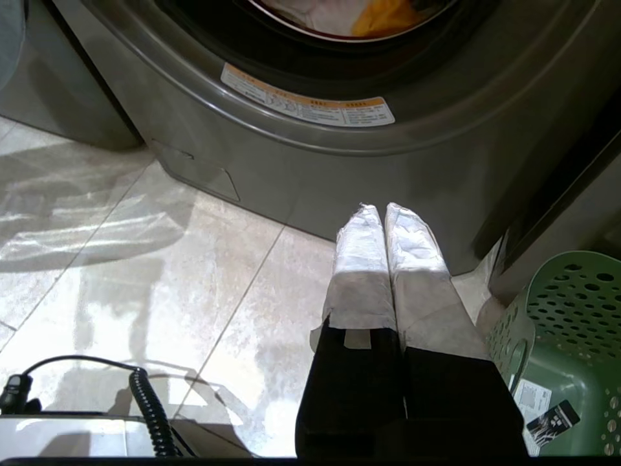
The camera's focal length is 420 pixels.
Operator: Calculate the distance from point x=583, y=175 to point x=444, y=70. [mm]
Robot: roughly 202 millimetres
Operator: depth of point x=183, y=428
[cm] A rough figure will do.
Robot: roughly 69 centimetres
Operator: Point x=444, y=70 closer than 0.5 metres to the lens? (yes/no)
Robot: yes
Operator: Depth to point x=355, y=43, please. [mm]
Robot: roughly 548 millimetres
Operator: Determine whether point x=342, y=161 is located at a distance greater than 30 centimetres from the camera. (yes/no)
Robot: yes
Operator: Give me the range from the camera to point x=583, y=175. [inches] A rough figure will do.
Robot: roughly 18 inches
